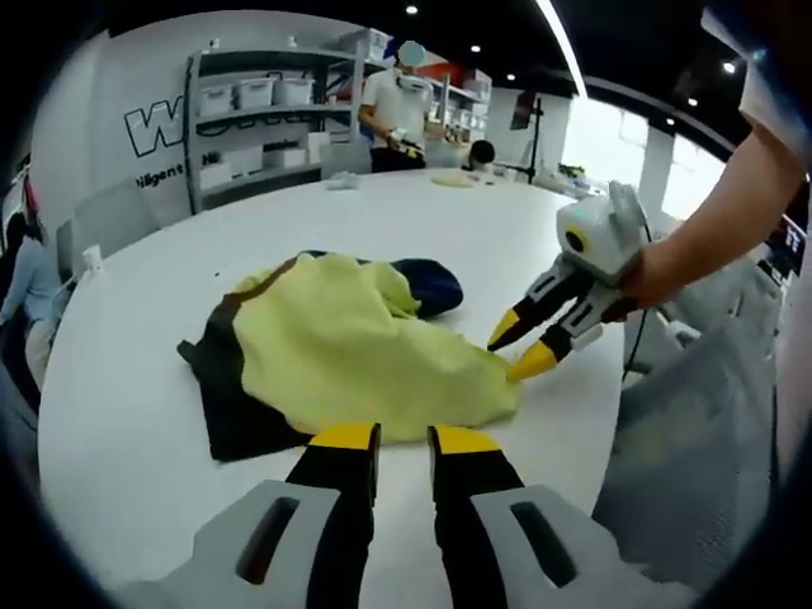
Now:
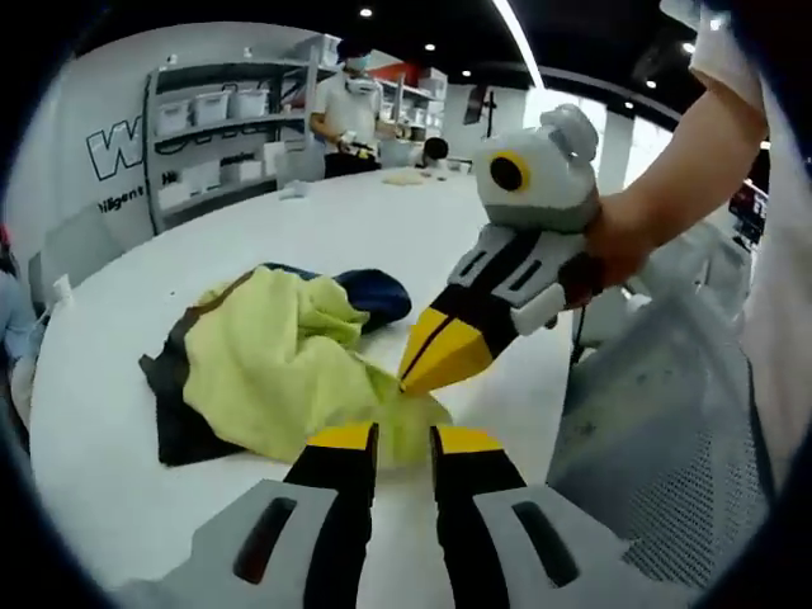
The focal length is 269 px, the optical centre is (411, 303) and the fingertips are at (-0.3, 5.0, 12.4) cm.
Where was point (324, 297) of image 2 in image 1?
[385, 283]
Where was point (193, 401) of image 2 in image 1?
[252, 389]
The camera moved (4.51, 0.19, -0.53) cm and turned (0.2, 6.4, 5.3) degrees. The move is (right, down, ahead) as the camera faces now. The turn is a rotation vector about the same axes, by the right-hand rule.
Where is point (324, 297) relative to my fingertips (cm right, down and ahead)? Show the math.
Match in image 1: (385, 283)
Lens distortion: too large to triangulate
Depth: about 26.2 cm
Right of the camera: about -8.8 cm
Down from the camera: about -0.6 cm
From the fingertips = (right, down, depth) - fingertips = (-8.8, -0.6, 26.2) - (-0.3, 5.0, 12.4) = (-8.5, -5.6, 13.8) cm
Between the fingers? no
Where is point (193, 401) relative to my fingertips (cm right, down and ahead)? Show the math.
Match in image 1: (252, 389)
Lens distortion: too large to triangulate
Depth: about 17.2 cm
Right of the camera: about -19.7 cm
Down from the camera: about 8.9 cm
From the fingertips = (right, down, depth) - fingertips = (-19.7, 8.9, 17.2) - (-0.3, 5.0, 12.4) = (-19.4, 3.9, 4.8) cm
Between the fingers? no
